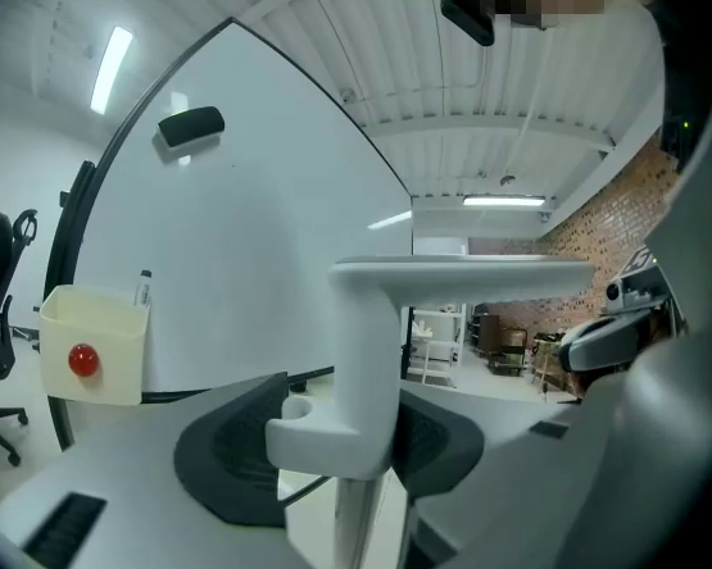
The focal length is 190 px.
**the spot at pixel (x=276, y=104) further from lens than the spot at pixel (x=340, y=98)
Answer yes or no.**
no

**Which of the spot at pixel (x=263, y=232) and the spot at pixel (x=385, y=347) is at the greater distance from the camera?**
the spot at pixel (x=263, y=232)

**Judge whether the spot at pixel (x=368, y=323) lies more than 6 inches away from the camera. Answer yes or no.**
no

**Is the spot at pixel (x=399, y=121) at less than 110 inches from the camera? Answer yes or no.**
yes

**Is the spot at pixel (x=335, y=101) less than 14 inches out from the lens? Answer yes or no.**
no

